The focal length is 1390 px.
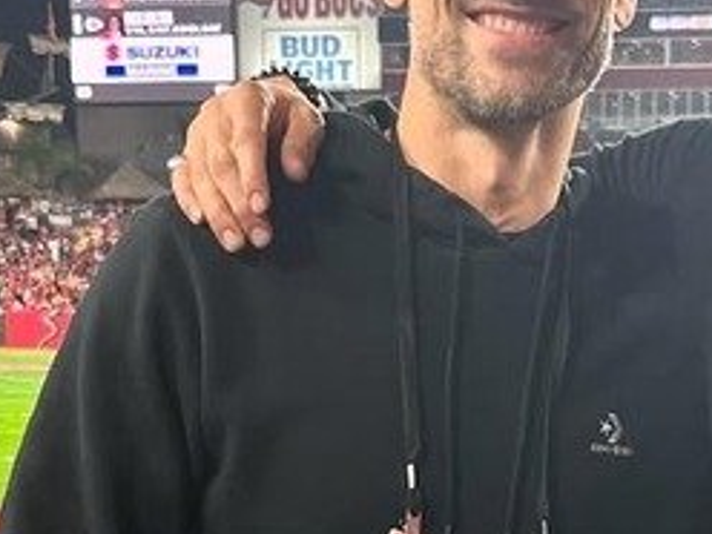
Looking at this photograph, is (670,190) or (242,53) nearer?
(670,190)

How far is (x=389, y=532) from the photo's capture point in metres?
1.87

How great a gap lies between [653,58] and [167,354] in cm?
5189

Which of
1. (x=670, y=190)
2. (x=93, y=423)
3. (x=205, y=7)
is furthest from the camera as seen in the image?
(x=205, y=7)

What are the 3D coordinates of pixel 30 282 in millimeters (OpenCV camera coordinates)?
(-8869, 428, 40862)

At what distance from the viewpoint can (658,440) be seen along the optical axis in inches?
77.8

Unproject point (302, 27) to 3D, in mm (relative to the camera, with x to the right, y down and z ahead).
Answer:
(-1431, -6859, 40609)

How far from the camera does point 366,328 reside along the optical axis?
1.90 m

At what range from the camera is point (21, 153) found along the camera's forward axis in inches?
2208

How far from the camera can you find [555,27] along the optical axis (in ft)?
6.58

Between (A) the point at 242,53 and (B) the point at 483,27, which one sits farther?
(A) the point at 242,53

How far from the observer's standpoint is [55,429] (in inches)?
74.5

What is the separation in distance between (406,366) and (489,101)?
0.41 metres

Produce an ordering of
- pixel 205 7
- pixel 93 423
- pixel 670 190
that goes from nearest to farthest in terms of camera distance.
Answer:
pixel 93 423, pixel 670 190, pixel 205 7

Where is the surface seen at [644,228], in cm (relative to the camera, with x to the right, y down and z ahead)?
(45, -6, 215)

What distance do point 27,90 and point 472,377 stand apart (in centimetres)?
7058

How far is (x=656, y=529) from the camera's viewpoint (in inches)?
77.2

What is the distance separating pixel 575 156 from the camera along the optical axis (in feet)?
7.96

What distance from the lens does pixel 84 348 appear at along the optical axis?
189 centimetres

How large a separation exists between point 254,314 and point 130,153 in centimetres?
4288

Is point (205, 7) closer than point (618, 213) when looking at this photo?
No

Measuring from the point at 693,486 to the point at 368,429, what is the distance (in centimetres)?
51

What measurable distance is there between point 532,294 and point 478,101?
290 mm
